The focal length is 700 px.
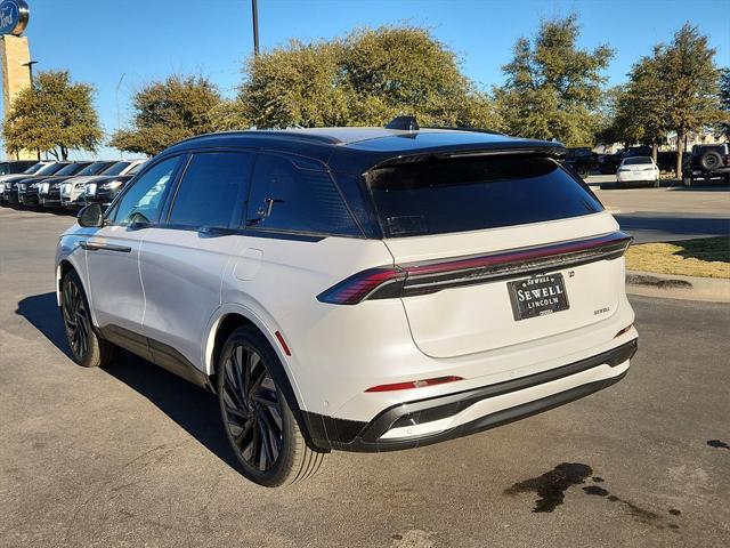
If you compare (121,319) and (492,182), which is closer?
(492,182)

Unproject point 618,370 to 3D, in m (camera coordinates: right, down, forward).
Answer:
(1.30, 0.49, 3.61)

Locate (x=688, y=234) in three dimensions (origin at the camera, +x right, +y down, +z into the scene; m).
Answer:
(5.85, -0.71, 12.71)

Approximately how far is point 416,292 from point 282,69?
58.8 feet

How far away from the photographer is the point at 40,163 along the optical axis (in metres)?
30.6

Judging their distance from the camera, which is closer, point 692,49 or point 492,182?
point 492,182

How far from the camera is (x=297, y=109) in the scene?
1925 cm

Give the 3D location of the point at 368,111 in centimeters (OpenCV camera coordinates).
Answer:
(11, -443, 1917)

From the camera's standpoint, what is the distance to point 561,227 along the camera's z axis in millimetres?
3379

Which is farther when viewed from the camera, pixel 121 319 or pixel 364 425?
pixel 121 319

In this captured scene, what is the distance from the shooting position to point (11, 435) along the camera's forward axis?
4277mm

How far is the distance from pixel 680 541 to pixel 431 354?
4.23ft

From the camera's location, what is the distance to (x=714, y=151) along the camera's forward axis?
29.4m

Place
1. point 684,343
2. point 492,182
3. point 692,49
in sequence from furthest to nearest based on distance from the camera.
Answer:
point 692,49, point 684,343, point 492,182

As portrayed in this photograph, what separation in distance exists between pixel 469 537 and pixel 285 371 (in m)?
1.06

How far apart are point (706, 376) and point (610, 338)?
6.44 ft

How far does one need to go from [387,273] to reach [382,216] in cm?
30

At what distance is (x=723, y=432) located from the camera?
13.2ft

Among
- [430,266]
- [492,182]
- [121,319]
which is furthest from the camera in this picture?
[121,319]

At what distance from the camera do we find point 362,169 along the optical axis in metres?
3.09

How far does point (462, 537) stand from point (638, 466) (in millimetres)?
1175

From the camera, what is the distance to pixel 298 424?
3188 millimetres

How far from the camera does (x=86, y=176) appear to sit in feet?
74.6
